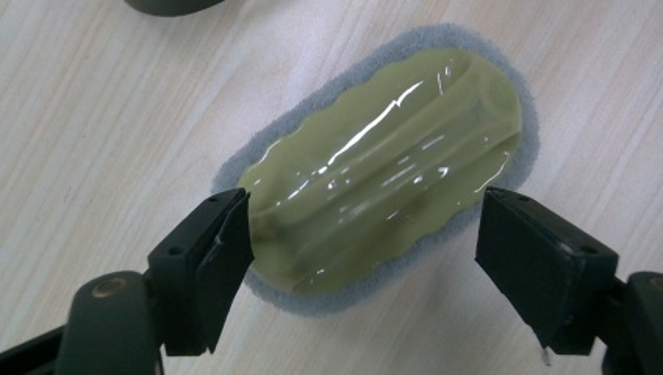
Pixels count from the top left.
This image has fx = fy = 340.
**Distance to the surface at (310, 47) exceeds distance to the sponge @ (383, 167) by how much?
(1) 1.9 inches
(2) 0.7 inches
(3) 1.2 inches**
1

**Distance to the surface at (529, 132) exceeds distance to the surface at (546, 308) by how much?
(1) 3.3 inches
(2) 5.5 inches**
1

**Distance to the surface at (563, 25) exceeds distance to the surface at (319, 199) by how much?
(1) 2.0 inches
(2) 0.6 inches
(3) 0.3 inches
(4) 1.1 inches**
1

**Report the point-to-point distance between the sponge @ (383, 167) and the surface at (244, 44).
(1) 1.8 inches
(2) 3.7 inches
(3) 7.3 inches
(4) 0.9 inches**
2

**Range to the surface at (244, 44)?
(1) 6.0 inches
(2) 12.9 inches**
1

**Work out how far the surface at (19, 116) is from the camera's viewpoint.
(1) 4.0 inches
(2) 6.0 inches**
2

